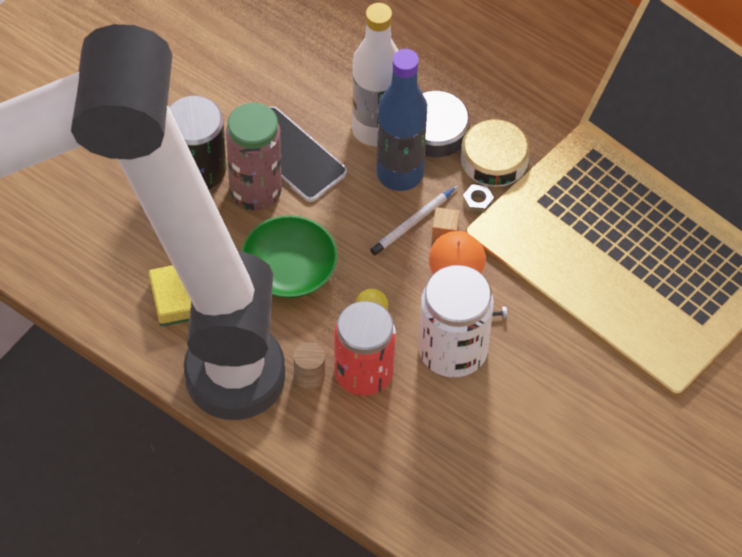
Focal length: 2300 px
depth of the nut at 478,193 2.87 meters.
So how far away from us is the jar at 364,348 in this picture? 2.63 meters.
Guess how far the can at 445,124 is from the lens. 2.89 meters.
